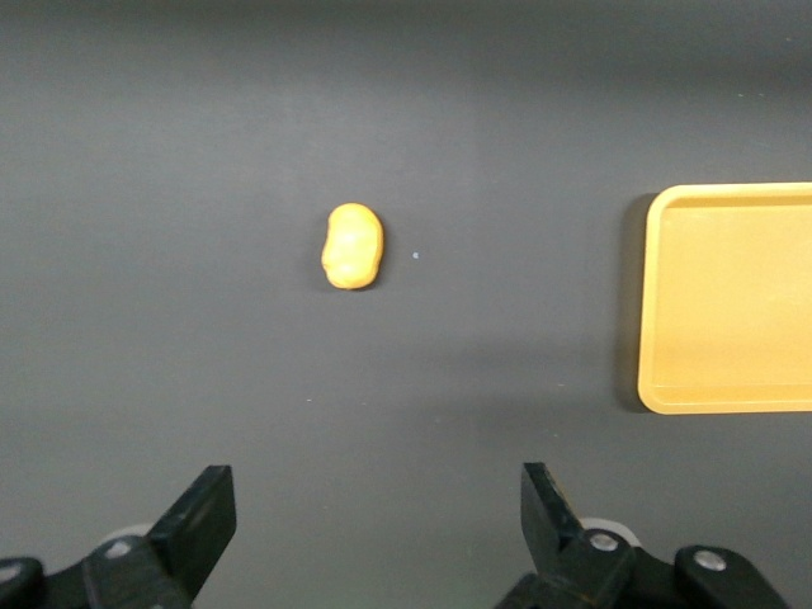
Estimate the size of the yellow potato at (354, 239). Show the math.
True size ~ 9.3 cm
Edges: (345, 288), (361, 204)
Size in the image = sqrt((361 - 345)**2 + (288 - 204)**2) = 86 px
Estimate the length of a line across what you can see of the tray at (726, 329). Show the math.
True size ~ 26.3 cm
Edges: (725, 185), (725, 411)
Size in the image = 411 - 185 = 226 px
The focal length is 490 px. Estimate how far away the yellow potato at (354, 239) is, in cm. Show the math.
Depth = focal length * true size / size in the image = 490 * 9.3 / 86 = 53.0 cm
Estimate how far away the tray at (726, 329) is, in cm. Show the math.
Depth = focal length * true size / size in the image = 490 * 26.3 / 226 = 57.0 cm
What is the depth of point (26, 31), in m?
0.539
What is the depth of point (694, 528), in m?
0.632
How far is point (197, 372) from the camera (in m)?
0.602
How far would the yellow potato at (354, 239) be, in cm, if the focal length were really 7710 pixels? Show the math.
Depth = focal length * true size / size in the image = 7710 * 9.3 / 86 = 833.8 cm
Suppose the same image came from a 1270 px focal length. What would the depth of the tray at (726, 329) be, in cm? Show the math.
Depth = focal length * true size / size in the image = 1270 * 26.3 / 226 = 147.8 cm
